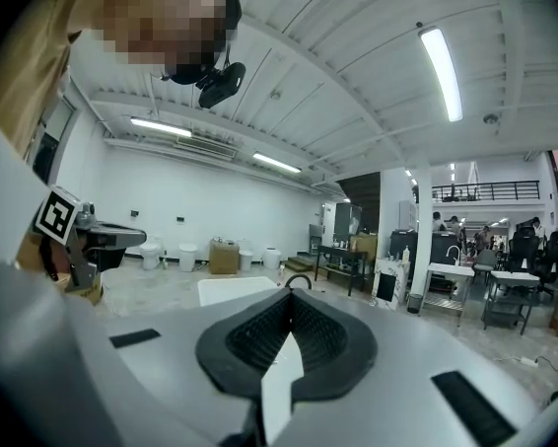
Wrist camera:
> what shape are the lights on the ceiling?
they're long, thin strips.
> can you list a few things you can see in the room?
toilets, a cardboard box, tables, chairs, ceiling lights
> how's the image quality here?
bright but a bit soft, with fisheye distortion
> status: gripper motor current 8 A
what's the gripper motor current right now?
the gripper motor current is 8 A.
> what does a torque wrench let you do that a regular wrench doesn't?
it lets you tighten a bolt to a specific torque so you don't over- or under-tighten it.
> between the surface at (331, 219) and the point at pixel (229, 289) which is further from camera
surface at (331, 219)
